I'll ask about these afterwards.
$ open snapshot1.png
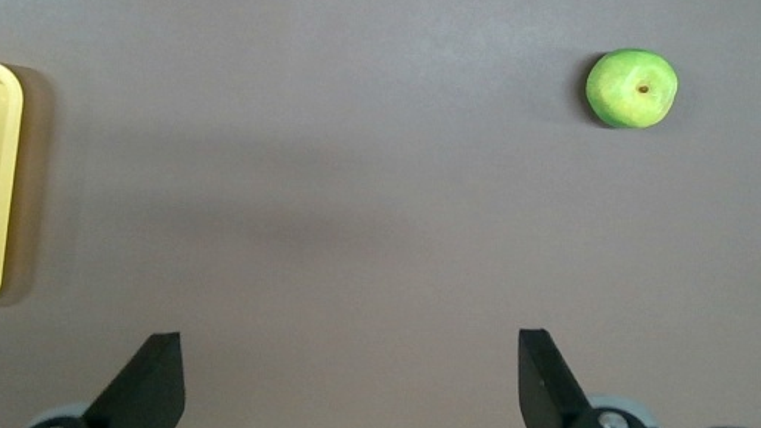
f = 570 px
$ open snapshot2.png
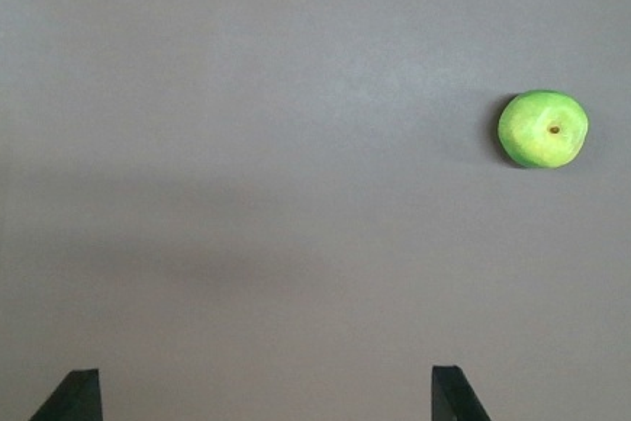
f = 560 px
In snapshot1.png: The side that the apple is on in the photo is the right.
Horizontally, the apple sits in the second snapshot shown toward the right.
